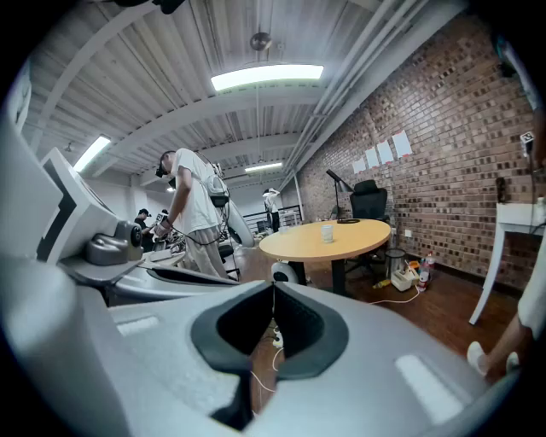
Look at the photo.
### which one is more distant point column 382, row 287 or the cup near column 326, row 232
Point column 382, row 287

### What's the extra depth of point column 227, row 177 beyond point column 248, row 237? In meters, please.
3.71 m

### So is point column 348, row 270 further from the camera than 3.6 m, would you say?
No

